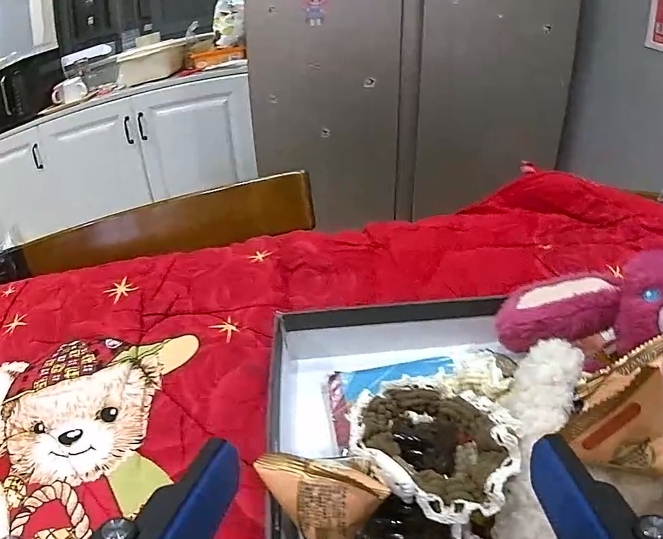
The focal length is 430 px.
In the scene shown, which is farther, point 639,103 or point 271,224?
point 639,103

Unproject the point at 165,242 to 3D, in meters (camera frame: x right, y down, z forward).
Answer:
(-0.210, -0.038, 0.509)

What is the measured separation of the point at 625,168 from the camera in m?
0.92

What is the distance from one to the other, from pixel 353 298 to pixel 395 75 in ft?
2.93

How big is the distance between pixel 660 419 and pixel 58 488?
313mm

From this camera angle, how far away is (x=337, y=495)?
0.481ft

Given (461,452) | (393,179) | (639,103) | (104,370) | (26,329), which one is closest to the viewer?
(461,452)

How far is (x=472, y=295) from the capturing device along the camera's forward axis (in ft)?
1.07

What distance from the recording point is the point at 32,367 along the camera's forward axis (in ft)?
0.92

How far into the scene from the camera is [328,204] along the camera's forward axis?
123.3cm

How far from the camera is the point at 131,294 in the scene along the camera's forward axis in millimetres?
345

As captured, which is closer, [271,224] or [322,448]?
[322,448]

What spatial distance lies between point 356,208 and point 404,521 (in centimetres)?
113.5

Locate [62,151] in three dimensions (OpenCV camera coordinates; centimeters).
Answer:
(-107.3, -49.4, 139.8)

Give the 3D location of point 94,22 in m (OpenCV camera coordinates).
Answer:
(-1.149, -1.194, 1.540)

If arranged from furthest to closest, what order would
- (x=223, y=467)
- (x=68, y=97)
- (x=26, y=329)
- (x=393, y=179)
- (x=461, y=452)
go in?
(x=68, y=97)
(x=393, y=179)
(x=26, y=329)
(x=461, y=452)
(x=223, y=467)

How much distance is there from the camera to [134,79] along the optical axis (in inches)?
54.95

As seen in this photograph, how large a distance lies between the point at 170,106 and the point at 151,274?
49.68 inches

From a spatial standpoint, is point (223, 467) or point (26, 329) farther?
point (26, 329)

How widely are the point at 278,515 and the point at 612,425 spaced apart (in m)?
0.14

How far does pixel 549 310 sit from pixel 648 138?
970mm

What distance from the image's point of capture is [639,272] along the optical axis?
18.5cm

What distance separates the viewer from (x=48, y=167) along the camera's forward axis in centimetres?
141.9
